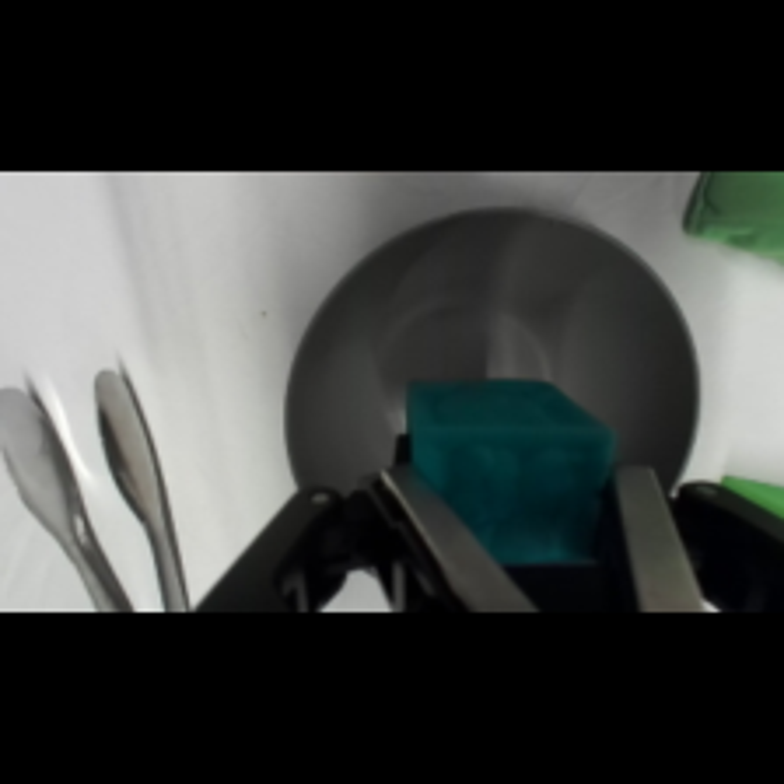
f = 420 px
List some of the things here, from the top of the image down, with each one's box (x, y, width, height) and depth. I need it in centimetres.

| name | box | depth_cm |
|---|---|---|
| green object | [686, 172, 98, 90] | 20.2 |
| dark gray bowl | [287, 210, 413, 284] | 22.1 |
| silver butter knife | [94, 371, 95, 241] | 23.6 |
| green object | [410, 382, 206, 185] | 11.1 |
| silver butter knife | [0, 388, 133, 224] | 23.0 |

